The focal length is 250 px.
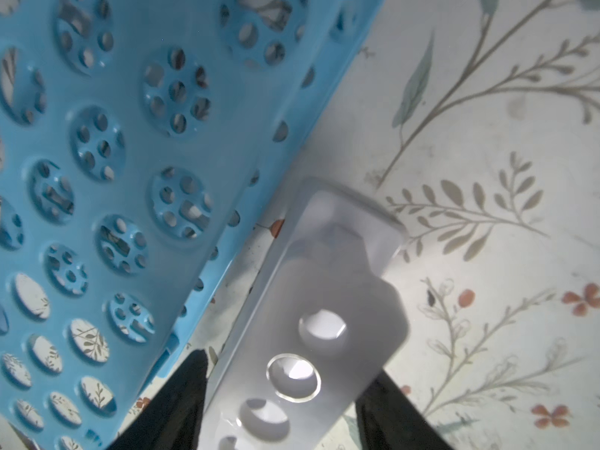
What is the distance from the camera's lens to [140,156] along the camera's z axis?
0.05 m

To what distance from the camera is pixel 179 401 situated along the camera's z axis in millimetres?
68

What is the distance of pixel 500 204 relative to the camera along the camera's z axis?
99 millimetres

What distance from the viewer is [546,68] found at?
0.09 metres

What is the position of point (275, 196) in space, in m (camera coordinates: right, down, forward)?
(-0.012, -0.012, 0.112)

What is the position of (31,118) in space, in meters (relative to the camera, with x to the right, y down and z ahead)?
(-0.069, -0.025, 0.058)

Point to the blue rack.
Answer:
(108, 155)

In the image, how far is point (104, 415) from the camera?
0.09m

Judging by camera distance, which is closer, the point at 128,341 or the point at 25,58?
the point at 25,58

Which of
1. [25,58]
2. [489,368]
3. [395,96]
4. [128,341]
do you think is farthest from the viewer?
[489,368]

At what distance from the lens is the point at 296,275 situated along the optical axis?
6.7 cm

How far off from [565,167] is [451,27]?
5.9cm

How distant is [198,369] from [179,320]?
0.187ft

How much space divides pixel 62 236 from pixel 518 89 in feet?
0.48

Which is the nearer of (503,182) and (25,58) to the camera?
(25,58)

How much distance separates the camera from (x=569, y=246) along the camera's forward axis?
0.328 feet

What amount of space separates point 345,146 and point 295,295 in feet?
0.20

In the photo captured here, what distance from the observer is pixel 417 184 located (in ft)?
0.33
